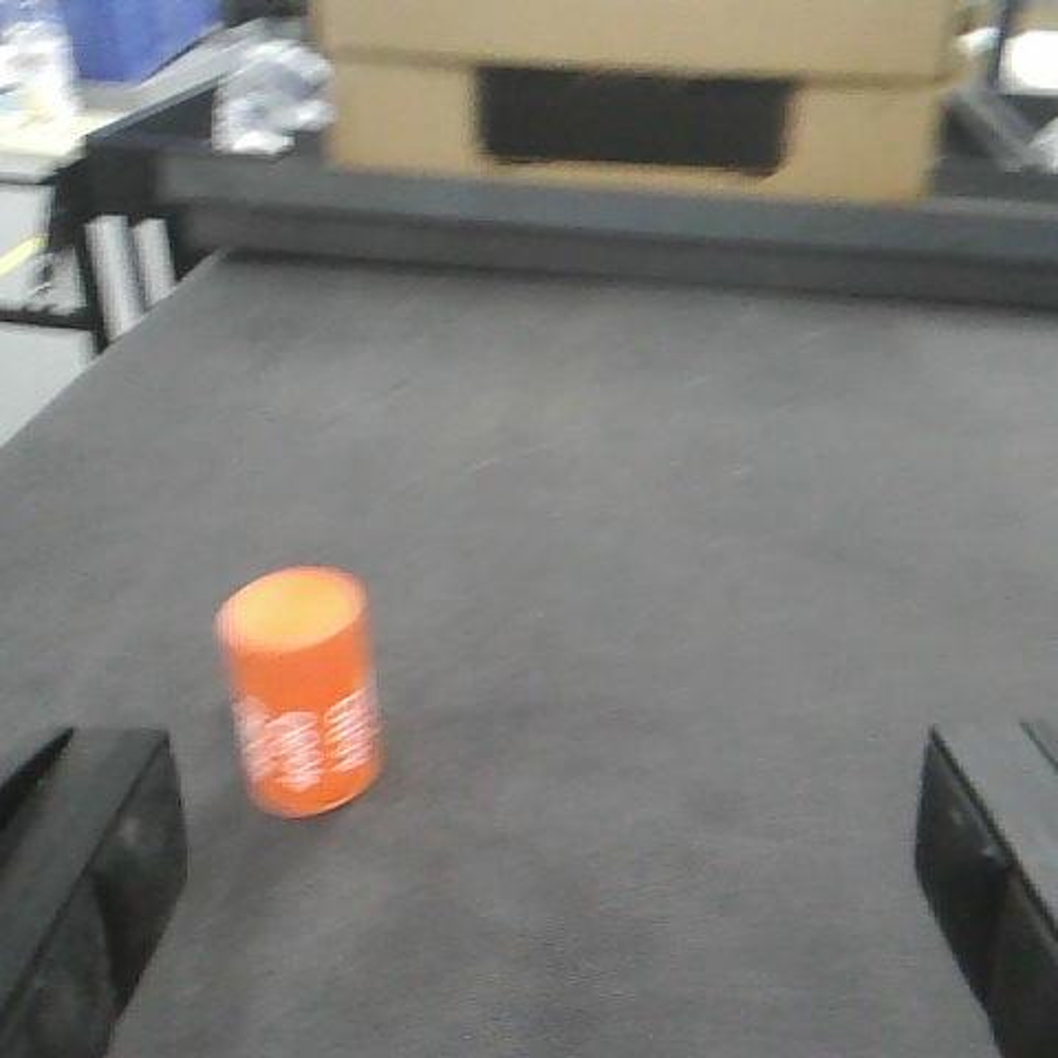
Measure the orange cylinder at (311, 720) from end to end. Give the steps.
True size ≈ 8.9 cm
Endpoints: (285, 572), (328, 811)
Apparent size = √((328 − 285)² + (811 − 572)²) = 243 px
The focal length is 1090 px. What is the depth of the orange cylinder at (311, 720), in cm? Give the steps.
Distance = focal length × true size ÷ apparent size = 1090 × 8.9 ÷ 243 = 39.9 cm
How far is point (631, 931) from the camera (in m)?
0.364
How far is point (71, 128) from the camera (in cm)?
129.4
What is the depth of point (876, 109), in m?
0.804
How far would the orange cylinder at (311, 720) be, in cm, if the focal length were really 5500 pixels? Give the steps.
Distance = focal length × true size ÷ apparent size = 5500 × 8.9 ÷ 243 = 201.4 cm
